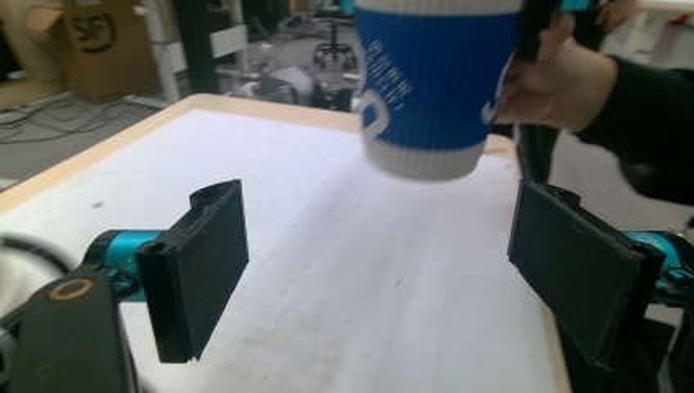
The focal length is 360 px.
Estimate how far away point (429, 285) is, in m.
0.297
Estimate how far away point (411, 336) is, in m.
0.257
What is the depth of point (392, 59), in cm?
13.5
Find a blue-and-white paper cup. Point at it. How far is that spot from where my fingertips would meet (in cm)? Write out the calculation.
Where the fingertips would meet: pixel (377, 219), depth ~ 11.4 cm
Blue-and-white paper cup: pixel (437, 43), depth ~ 12.6 cm
Forward = object depth - fingertip depth = 12.6 - 11.4 = 1.2 cm
Right of the fingertips ~ 2.3 cm
Down from the fingertips ~ -6.2 cm
Distance = sqrt(forward**2 + right**2 + down**2) = sqrt(1.2**2 + 2.3**2 + (-6.2)**2) = 6.7 cm
